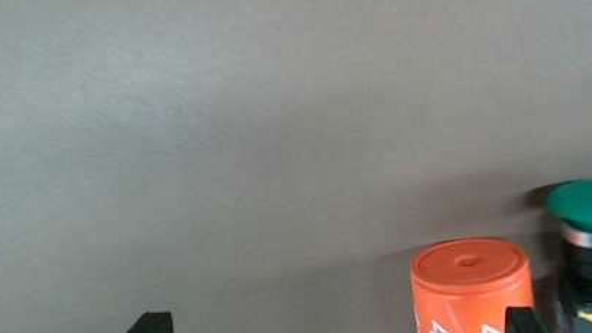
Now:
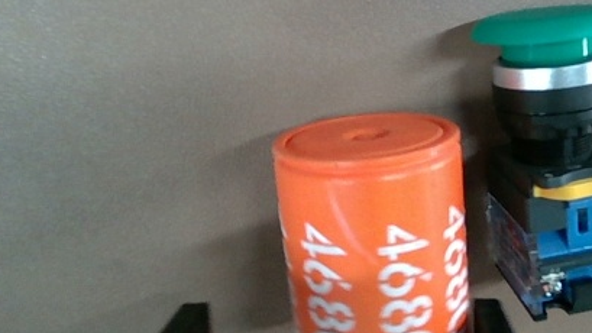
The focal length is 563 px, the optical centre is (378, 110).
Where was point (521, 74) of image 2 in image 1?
[579, 234]
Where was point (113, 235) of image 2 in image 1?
[307, 298]
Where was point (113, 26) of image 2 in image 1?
[321, 173]
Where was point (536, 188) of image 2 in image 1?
[581, 311]
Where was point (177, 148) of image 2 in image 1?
[351, 249]
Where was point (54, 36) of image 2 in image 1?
[286, 177]
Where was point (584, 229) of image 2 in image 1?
out of view
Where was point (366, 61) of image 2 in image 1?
[476, 206]
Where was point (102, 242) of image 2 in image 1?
[300, 302]
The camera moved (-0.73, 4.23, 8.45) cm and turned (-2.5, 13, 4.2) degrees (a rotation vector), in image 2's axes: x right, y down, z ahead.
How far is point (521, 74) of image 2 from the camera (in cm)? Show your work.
Same point in image 1: (579, 234)
Lens distortion: small
Corrected for the turn = (579, 234) rotated by (2.5, -13, -4.2) degrees = (450, 193)
Disparity in y = 193 - 74 = 119 px
Pixels from centre = 193 - 110 = 83 px
Depth = (focal length × move down - pixels from centre × move ahead) / disparity = (563 × 4.23 - 83 × 8.45) / 119 = (2381.49 - 701.35) / 119 = 1680.14 / 119 = 14.1 cm
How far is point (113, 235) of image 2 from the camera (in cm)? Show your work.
Same point in image 1: (307, 298)
Lens distortion: small
Corrected for the turn = (307, 298) rotated by (2.5, -13, -4.2) degrees = (187, 290)
Disparity in x = 187 - 113 = 74 px
Pixels from centre = 187 - 378 = -191 px
Depth = (focal length × move right - pixels from centre × move ahead) / disparity = (563 × (-0.73) - (-191) × 8.45) / 74 = (-410.99 - (-1613.95)) / 74 = 1202.96 / 74 = 16.3 cm
